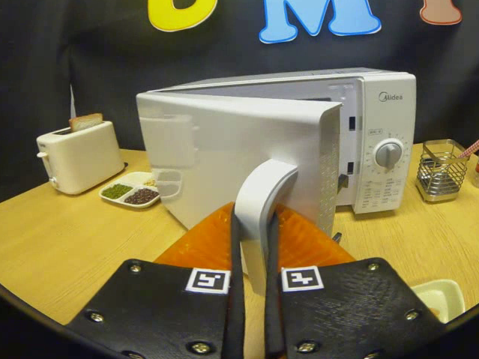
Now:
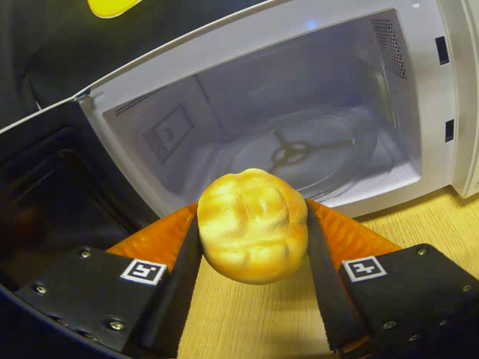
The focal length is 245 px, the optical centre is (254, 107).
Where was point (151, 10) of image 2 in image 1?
[196, 35]
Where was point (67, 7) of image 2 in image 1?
[128, 6]
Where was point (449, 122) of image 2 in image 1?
[350, 163]
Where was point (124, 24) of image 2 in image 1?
[172, 38]
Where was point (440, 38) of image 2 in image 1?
[352, 117]
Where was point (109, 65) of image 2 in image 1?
[148, 67]
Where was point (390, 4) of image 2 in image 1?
[329, 95]
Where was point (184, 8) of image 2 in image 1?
[221, 44]
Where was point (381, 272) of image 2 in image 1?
on the gripper
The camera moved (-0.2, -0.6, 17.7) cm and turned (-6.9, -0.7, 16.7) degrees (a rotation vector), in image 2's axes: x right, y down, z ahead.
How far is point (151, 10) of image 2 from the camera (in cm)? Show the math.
Same point in image 1: (196, 35)
Lens distortion: too large to triangulate
Depth by eye ≈ 48.6 cm
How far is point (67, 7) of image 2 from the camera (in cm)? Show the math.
Same point in image 1: (128, 6)
Lens distortion: too large to triangulate
Depth by eye ≈ 51.5 cm
